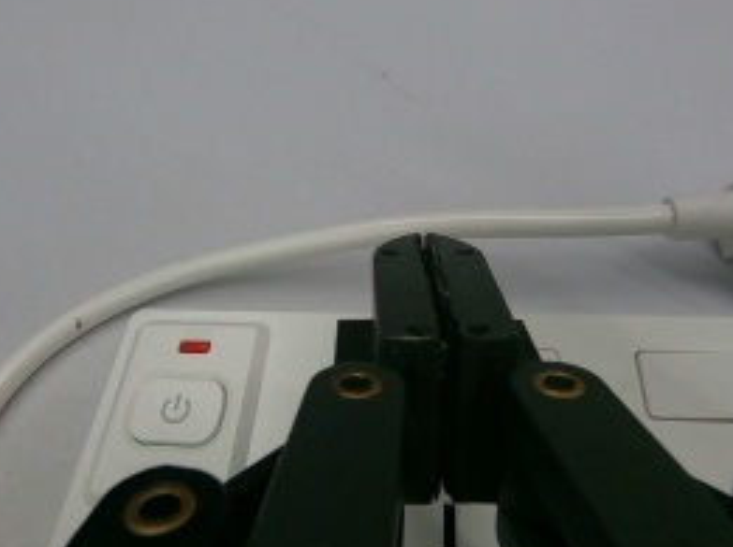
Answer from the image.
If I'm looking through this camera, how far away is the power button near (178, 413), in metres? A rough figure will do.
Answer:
0.12 metres
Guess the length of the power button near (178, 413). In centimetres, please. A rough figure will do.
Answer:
2 centimetres
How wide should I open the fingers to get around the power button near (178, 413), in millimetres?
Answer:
13 millimetres
